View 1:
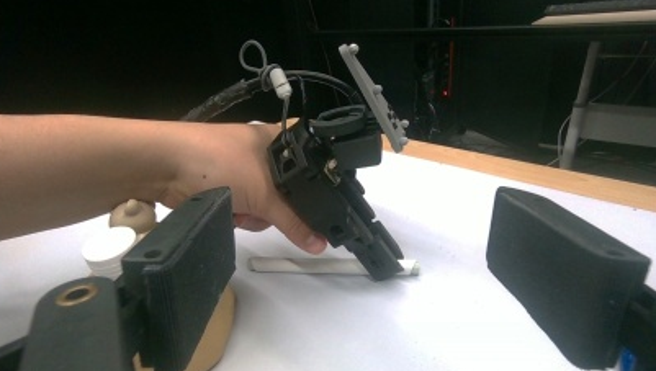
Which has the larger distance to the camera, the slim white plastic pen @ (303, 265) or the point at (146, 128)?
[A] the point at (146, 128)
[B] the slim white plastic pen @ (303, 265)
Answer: [B]
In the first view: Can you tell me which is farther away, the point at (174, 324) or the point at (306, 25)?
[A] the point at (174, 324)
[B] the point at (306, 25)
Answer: [B]
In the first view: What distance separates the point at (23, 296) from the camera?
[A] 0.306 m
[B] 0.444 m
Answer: [A]
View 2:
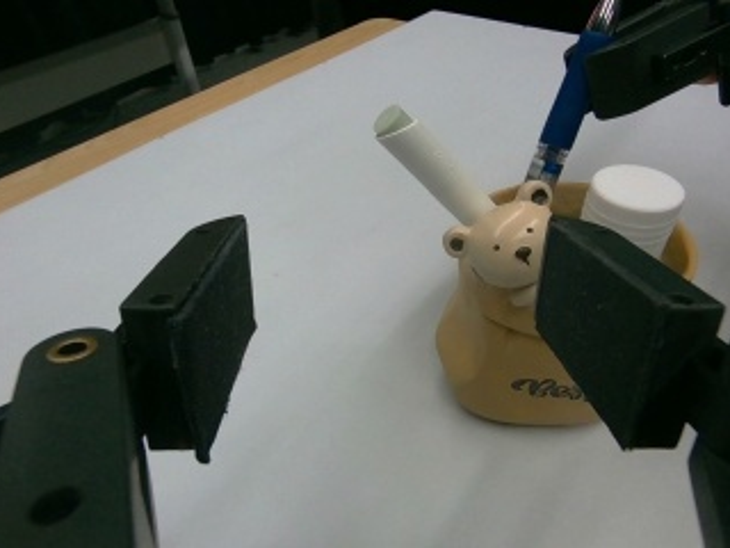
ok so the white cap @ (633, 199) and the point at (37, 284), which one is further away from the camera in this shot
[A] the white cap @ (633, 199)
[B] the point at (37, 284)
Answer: [B]
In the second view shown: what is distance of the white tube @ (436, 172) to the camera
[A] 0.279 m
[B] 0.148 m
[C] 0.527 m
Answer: [B]
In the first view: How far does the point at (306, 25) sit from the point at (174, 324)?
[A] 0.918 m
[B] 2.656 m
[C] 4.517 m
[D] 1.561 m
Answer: [D]
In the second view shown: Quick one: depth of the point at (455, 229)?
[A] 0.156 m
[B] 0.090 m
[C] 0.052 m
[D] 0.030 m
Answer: [A]
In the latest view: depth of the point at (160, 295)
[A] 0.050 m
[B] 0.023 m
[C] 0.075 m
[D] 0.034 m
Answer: [C]
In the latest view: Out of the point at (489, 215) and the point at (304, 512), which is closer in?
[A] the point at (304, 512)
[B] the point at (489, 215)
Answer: [B]
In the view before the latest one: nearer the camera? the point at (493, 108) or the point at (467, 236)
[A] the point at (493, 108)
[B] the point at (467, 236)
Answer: [B]
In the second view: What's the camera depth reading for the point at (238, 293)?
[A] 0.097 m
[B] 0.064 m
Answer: [A]
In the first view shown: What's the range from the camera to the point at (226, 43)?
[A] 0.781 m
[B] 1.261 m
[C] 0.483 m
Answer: [B]
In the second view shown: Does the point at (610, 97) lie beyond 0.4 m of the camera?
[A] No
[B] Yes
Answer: [A]
